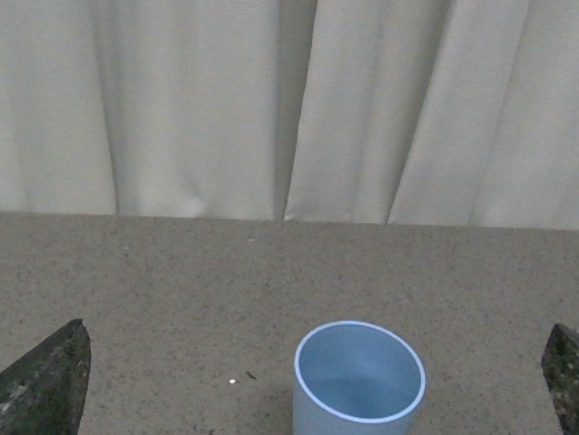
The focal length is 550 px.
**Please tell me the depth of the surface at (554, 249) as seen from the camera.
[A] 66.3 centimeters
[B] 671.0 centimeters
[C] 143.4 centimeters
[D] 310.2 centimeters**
A

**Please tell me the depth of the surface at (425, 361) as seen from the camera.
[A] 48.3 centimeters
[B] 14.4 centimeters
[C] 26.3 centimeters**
A

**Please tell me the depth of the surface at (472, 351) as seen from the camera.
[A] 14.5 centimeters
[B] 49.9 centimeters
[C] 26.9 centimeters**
B

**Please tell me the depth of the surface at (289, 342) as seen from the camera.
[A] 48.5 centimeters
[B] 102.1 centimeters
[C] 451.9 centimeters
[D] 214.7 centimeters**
A

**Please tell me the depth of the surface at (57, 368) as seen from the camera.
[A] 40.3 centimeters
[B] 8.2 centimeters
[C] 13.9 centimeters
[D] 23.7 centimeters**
B

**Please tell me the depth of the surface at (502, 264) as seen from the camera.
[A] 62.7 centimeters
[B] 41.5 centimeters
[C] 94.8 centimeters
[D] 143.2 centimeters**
A

